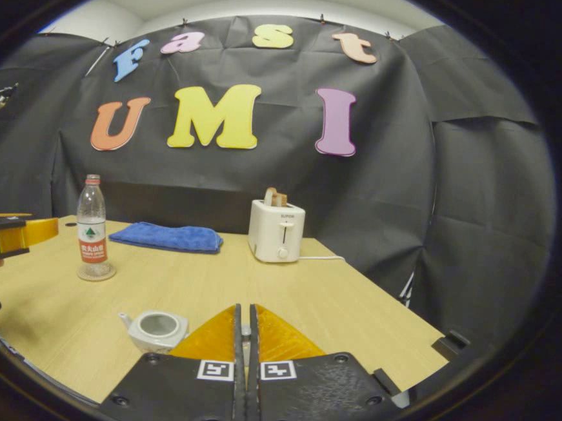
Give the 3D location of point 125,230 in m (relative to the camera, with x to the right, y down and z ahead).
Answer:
(-0.555, 0.071, 0.618)

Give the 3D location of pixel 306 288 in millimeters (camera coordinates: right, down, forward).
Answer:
(64, 199, 459)

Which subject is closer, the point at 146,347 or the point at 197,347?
the point at 197,347

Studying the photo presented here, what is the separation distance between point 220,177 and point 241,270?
44.3cm

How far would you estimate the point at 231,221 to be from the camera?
0.845 meters

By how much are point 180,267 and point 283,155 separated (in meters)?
0.570

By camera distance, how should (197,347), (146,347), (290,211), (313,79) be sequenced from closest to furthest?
1. (197,347)
2. (146,347)
3. (290,211)
4. (313,79)

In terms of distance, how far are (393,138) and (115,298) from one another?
1.024 meters

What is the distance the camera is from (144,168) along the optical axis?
2.433ft

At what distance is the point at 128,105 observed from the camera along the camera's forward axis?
674 mm

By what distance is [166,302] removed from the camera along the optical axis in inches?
11.93

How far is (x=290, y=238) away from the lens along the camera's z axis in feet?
1.973

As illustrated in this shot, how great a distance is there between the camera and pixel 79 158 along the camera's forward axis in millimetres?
662

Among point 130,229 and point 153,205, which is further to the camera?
point 153,205

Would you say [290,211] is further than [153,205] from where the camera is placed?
No

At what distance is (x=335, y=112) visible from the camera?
2.453 ft

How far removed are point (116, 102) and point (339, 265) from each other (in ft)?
4.009

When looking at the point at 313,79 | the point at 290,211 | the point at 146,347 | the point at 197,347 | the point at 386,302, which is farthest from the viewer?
the point at 313,79

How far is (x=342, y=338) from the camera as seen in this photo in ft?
0.876

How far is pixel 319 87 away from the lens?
0.741 m

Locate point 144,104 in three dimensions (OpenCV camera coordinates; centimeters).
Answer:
(-56.1, -56.1, 69.1)

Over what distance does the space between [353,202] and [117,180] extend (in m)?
1.008

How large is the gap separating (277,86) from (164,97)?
19.13 inches
